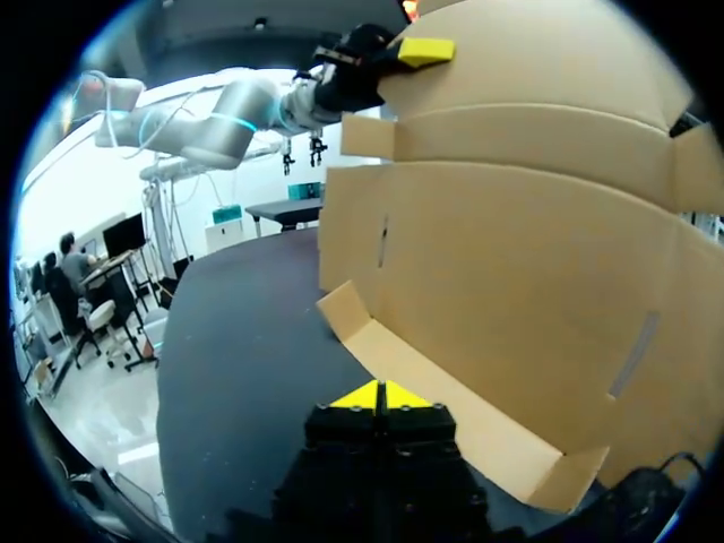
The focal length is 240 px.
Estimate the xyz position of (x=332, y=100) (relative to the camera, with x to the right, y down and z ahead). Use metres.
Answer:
(-0.054, -0.222, 0.206)

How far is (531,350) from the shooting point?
0.346 ft

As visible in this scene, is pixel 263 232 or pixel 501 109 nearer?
pixel 501 109

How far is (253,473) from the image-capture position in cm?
9.3

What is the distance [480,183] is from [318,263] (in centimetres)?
32.6

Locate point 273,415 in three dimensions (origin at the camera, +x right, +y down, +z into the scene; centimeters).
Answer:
(-7.2, 8.5, 13.4)

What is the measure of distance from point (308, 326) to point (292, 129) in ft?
1.124

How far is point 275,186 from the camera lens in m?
2.562

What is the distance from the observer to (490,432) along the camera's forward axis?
0.385 feet

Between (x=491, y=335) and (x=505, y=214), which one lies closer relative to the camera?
(x=505, y=214)

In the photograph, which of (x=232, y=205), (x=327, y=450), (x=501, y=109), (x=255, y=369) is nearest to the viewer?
(x=327, y=450)

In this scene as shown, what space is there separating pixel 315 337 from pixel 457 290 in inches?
5.44

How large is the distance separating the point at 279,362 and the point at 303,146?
3.242 m

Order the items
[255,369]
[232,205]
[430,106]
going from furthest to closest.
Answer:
[232,205]
[255,369]
[430,106]

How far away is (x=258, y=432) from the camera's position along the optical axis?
12.0cm

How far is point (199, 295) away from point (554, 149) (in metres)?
0.429

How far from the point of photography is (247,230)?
7.775ft

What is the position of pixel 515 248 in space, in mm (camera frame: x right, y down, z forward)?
(70, -22, 106)

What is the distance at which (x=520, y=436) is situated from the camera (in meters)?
0.109

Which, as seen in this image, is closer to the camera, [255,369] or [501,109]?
[501,109]

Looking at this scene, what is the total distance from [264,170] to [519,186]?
10.085 ft

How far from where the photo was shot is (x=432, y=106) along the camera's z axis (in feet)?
0.420

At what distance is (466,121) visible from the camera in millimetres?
111
